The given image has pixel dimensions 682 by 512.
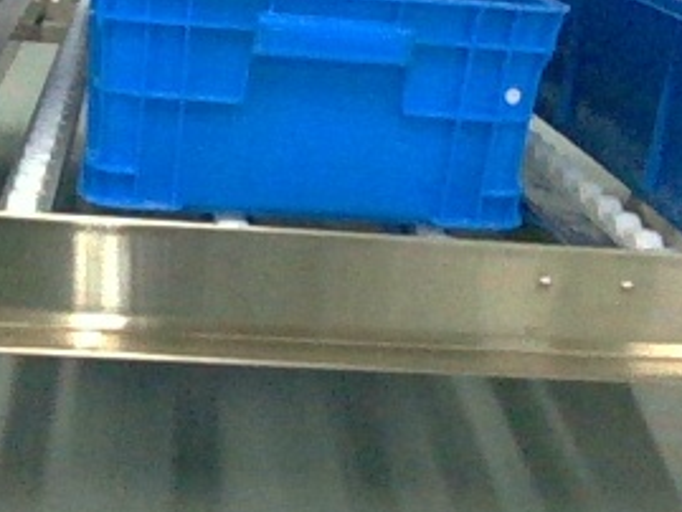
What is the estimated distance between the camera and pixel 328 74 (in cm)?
69.0

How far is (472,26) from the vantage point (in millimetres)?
693

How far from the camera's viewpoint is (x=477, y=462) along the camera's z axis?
1085 millimetres

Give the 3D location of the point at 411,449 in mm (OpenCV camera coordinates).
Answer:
(70, 200, 1077)

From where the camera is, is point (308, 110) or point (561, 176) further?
point (561, 176)

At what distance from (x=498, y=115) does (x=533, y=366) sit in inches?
6.99

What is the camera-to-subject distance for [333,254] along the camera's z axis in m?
0.675

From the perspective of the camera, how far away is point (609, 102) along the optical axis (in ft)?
3.100

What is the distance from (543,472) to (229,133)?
57.6 cm

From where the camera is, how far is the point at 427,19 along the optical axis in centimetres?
68.1

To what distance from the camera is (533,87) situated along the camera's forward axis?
2.358ft

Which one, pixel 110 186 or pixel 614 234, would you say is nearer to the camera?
pixel 110 186

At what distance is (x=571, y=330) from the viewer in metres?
0.739

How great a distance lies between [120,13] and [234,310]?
21.0 centimetres

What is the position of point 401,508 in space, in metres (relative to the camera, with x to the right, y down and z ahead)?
(0.055, 0.241, 1.001)

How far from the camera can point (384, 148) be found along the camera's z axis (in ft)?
2.371

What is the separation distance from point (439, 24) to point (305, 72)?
0.312 feet

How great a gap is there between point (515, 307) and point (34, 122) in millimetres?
447

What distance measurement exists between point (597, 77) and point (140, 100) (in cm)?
47.6

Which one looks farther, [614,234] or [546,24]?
[614,234]

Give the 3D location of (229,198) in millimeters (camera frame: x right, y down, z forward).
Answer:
(-80, -40, 716)
